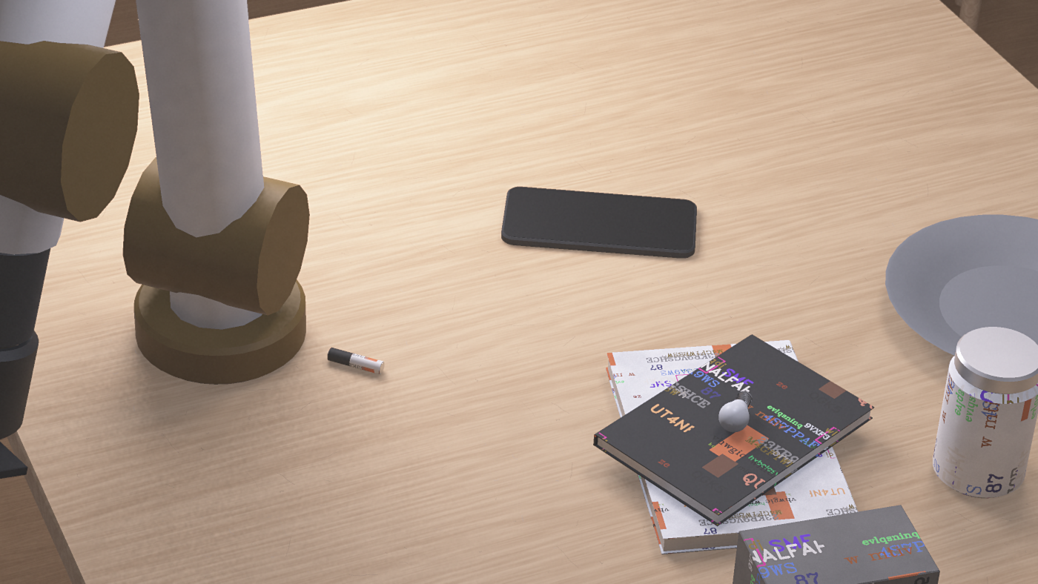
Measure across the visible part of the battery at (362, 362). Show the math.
Actual size ≈ 4.6 cm
Opposite edges: (327, 353), (383, 368)
Size in the image = √((383 − 327)² + (368 − 353)²) = 58 px
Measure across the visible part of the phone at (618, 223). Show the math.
Actual size ≈ 16.0 cm
Opposite edges: (503, 214), (695, 229)
Size in the image = √((695 − 503)² + (229 − 214)²) = 193 px
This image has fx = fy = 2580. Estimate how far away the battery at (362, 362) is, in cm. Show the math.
Depth = focal length × actual size ÷ size in the image = 2580 × 4.6 ÷ 58 = 204.6 cm
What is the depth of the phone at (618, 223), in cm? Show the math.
Depth = focal length × actual size ÷ size in the image = 2580 × 16.0 ÷ 193 = 213.9 cm
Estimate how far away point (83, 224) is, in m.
2.126
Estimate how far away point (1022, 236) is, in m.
2.137
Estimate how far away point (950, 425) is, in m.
1.868
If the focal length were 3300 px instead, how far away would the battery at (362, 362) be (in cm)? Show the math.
Depth = focal length × actual size ÷ size in the image = 3300 × 4.6 ÷ 58 = 261.7 cm
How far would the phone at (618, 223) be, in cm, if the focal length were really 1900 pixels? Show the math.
Depth = focal length × actual size ÷ size in the image = 1900 × 16.0 ÷ 193 = 157.5 cm
